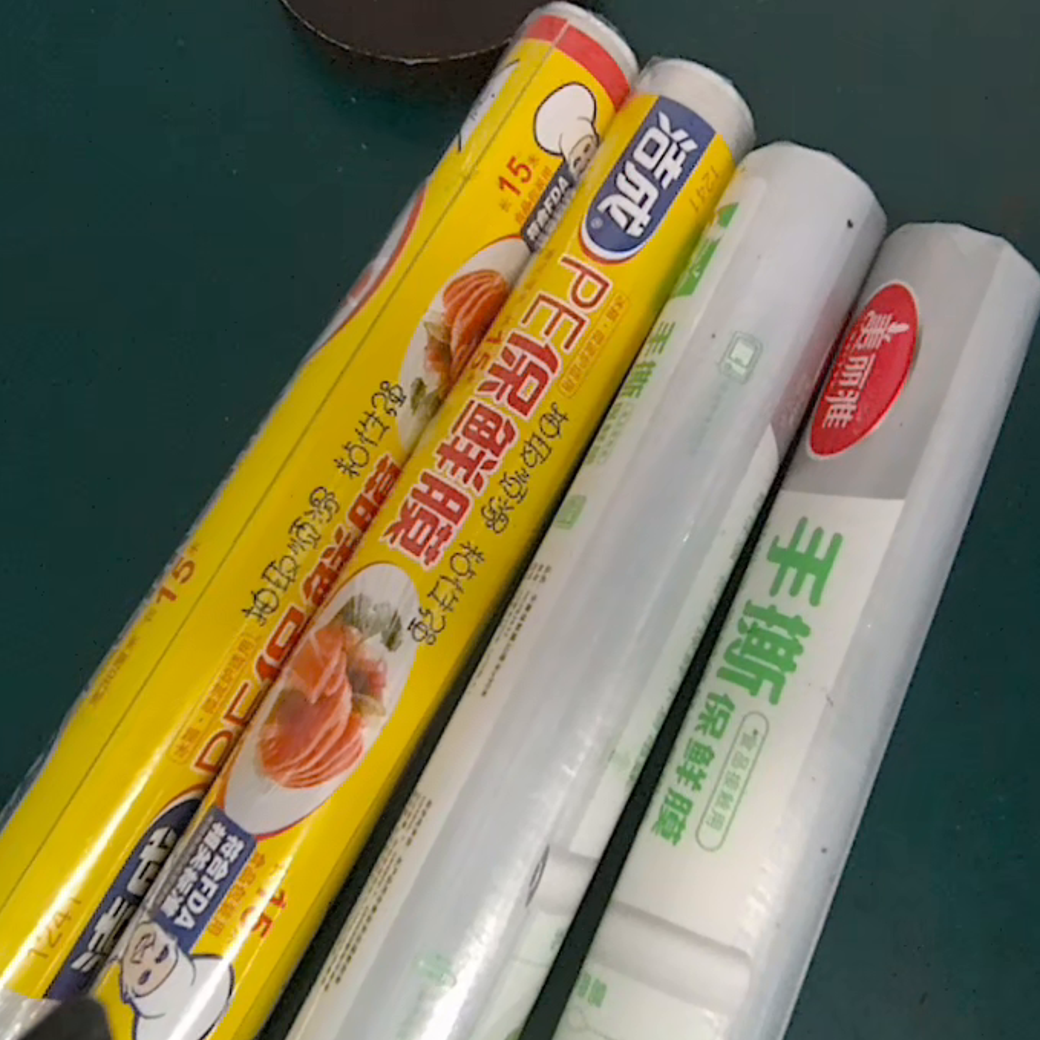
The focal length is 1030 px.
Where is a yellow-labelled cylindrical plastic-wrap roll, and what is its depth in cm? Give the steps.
Location: (49, 893)
Edge pixels: (210, 501), (332, 583)
Apparent size = √((332 - 210)² + (583 - 501)²) = 147 px
Actual size ≈ 3.7 cm
Depth = focal length · actual size / apparent size = 1030 · 3.7 / 147 = 25.9 cm
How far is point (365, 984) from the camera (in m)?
0.23
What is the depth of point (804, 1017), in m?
0.27
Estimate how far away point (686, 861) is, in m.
0.24
